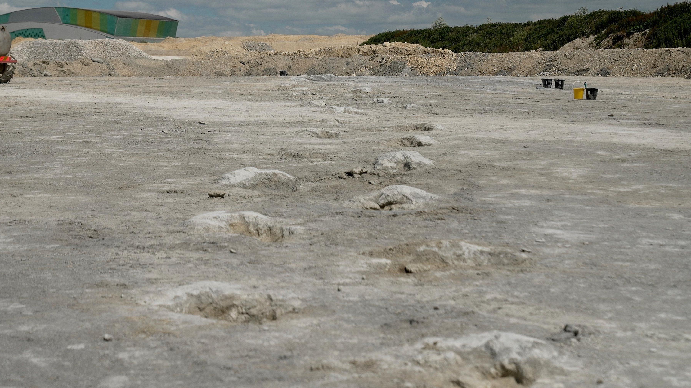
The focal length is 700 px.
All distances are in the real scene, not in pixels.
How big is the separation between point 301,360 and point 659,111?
12.1m

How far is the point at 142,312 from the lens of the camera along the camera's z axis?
3010 millimetres

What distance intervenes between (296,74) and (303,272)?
3266 cm

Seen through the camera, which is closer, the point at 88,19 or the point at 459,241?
the point at 459,241

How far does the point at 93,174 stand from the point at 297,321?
13.8 feet

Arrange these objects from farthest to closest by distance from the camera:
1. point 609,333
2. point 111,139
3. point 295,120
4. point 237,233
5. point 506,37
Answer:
point 506,37
point 295,120
point 111,139
point 237,233
point 609,333

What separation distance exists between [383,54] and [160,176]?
3271 cm

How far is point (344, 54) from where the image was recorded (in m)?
37.9

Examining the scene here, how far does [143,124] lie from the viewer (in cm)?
1040

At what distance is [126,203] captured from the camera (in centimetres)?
524

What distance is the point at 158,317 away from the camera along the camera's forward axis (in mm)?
2950

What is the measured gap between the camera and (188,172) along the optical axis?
6.55 m

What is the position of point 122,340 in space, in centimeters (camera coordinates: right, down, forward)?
(-86, 56, 270)

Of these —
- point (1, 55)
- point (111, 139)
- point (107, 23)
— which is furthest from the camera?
point (107, 23)

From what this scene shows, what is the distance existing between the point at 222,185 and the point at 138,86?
1695cm

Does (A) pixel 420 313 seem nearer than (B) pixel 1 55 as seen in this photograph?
Yes

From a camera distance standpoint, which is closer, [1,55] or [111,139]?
[111,139]

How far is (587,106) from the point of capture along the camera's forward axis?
552 inches

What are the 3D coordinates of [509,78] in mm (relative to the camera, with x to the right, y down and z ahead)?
(6349, -4460, 27058)

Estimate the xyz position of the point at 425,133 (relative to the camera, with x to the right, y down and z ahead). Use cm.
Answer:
(108, -81, 944)

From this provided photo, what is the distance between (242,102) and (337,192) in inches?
383

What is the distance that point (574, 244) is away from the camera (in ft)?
13.4

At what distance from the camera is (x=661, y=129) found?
32.0ft
